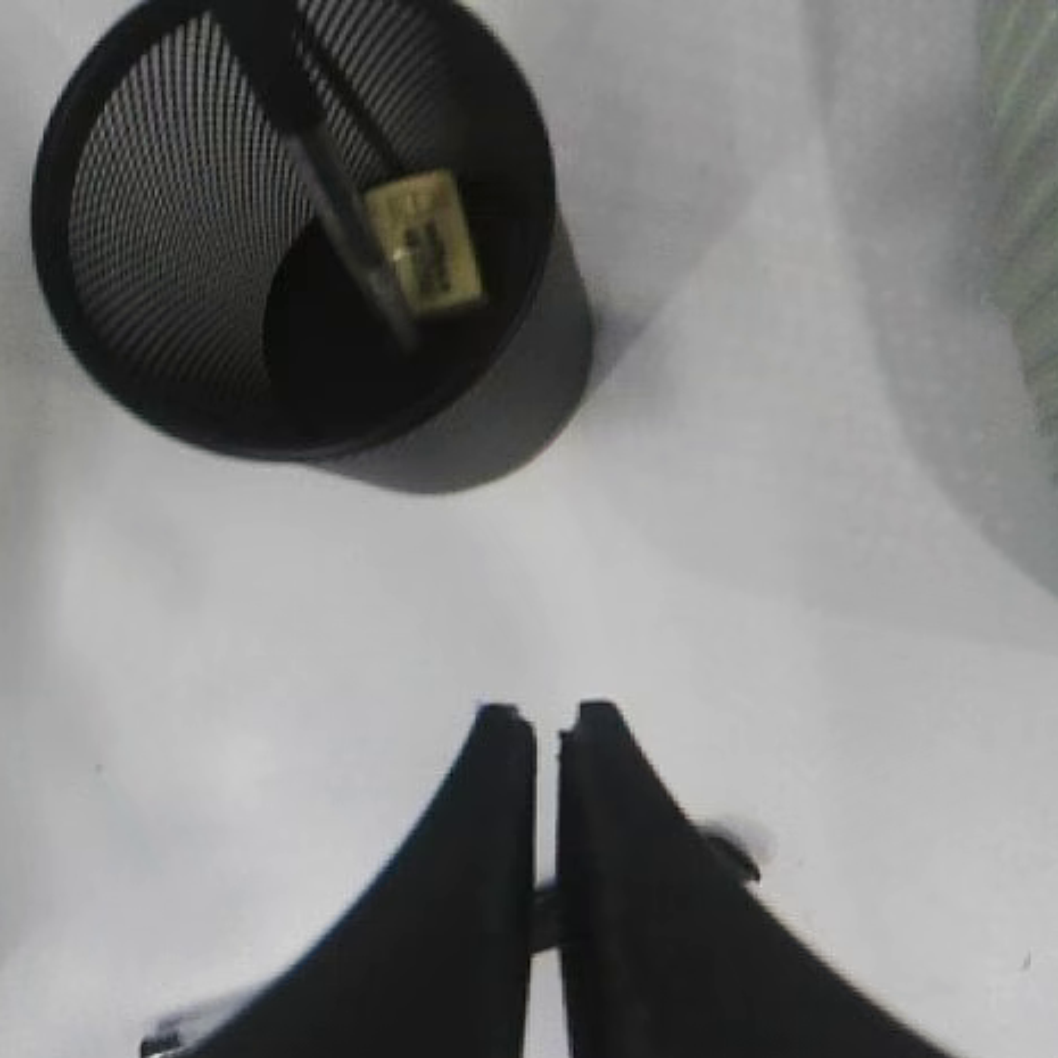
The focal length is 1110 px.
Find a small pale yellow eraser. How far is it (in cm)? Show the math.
Location: (419, 217)
Edge pixels: (406, 177), (450, 311)
Apparent size = sqrt((450 - 406)^2 + (311 - 177)^2) = 141 px
Physical size ≈ 3.3 cm
Distance = focal length * physical size / apparent size = 1110 * 3.3 / 141 = 26.0 cm
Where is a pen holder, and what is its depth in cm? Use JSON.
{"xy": [196, 290], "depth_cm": 22.9}
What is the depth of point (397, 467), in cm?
20.1
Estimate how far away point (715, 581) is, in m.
0.263
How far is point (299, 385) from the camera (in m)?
0.270
